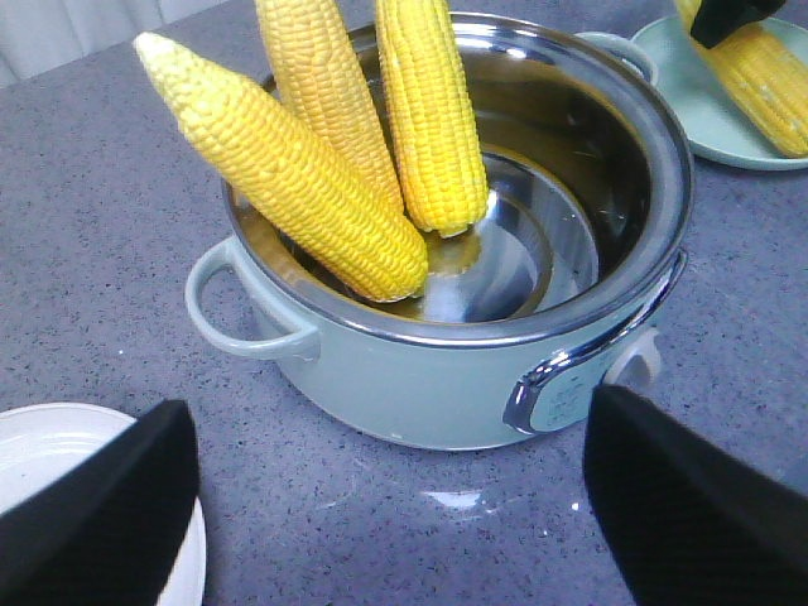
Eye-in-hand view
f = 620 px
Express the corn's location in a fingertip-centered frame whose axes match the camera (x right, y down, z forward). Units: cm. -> -4.2, -7.2, 16.6
